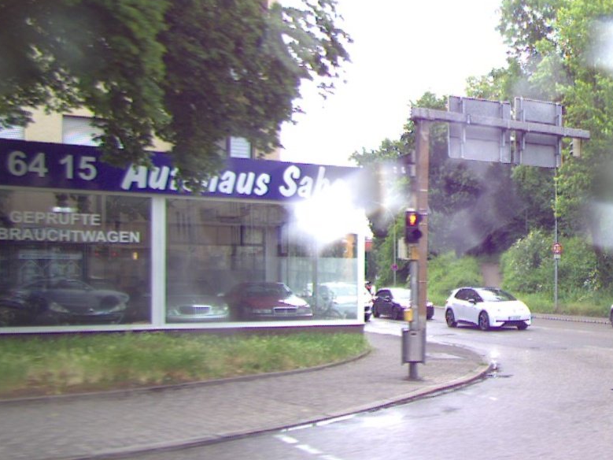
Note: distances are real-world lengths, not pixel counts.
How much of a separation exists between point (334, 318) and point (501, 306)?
9209 millimetres

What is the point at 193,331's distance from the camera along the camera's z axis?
16.0 meters

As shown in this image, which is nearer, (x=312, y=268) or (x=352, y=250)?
(x=352, y=250)

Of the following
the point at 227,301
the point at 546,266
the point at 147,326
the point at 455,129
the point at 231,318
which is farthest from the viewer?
the point at 546,266

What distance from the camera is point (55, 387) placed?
10.8 meters

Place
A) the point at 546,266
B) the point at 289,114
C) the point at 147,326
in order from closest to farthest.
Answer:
the point at 289,114
the point at 147,326
the point at 546,266

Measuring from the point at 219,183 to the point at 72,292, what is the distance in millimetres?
3935

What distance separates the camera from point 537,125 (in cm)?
2389

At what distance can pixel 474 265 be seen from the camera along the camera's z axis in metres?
60.1

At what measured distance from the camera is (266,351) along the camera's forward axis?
1388 centimetres

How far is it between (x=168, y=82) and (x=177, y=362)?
4.19 m

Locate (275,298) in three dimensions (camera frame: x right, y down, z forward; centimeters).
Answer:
(-73, 167, 2019)

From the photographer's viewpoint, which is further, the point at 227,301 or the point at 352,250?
the point at 227,301

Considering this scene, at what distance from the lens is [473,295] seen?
92.0 ft

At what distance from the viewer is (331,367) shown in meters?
13.4

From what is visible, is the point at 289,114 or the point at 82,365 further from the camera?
the point at 289,114

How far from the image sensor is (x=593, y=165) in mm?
37781

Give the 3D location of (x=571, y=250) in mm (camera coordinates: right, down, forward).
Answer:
(16679, 1123, 47176)

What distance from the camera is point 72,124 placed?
26.6 m

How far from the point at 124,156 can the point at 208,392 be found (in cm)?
899

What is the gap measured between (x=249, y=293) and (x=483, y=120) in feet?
28.9

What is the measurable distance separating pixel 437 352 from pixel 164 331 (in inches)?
216

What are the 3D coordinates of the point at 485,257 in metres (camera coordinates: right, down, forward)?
(15.55, 2.27, 66.71)
